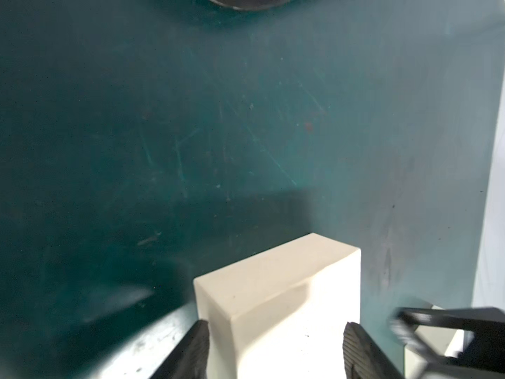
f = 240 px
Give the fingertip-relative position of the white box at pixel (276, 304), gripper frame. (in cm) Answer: 0.0 to the left, 1.4 up, 0.3 forward
